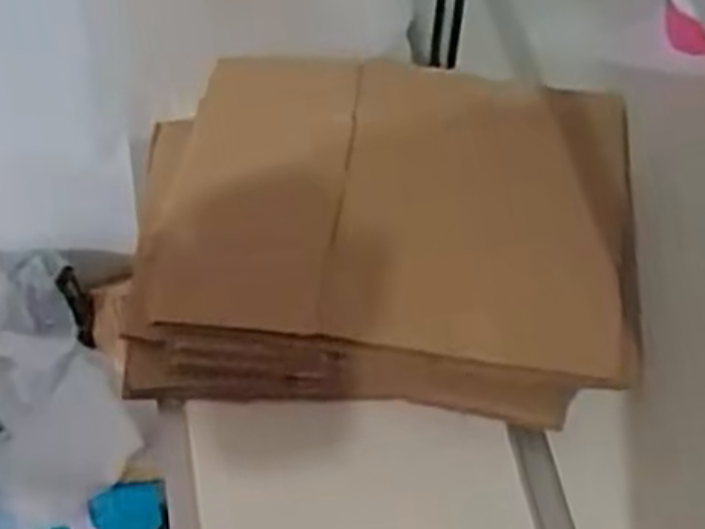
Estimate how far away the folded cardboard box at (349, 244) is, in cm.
49.7
